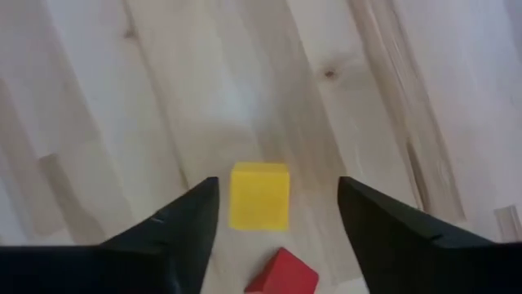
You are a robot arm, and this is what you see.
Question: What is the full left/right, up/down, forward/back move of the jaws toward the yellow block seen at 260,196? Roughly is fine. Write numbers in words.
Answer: ten millimetres left, then fourteen millimetres down, then eighteen millimetres forward

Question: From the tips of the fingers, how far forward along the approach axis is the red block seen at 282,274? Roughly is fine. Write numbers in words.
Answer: twenty millimetres

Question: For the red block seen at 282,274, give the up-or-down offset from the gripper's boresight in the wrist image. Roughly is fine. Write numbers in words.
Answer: sixty-seven millimetres down

